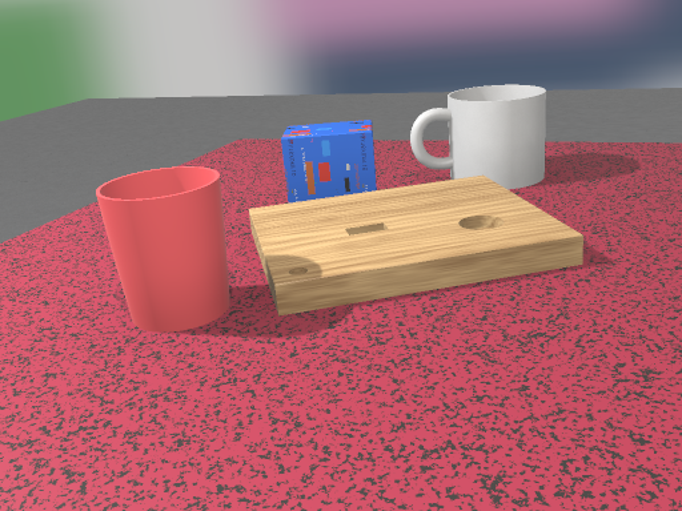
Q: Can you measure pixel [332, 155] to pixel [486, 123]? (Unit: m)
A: About 0.122 metres
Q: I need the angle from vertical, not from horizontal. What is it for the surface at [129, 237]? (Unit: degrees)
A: About 4 deg
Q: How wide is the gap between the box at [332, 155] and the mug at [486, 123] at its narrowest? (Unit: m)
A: About 0.031 metres
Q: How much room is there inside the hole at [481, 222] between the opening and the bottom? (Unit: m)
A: About 0.008 metres
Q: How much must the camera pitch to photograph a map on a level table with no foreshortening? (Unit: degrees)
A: About 69 deg
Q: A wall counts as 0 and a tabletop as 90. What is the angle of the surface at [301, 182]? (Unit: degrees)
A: About 0 deg
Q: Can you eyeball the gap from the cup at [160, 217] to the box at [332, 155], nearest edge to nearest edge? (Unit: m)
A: About 0.134 metres
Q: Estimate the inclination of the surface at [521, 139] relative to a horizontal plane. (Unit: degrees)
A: About 90 deg
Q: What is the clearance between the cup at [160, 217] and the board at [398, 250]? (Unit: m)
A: About 0.023 metres
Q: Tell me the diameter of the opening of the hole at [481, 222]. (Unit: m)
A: About 0.028 metres
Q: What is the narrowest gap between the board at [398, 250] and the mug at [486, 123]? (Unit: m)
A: About 0.021 metres
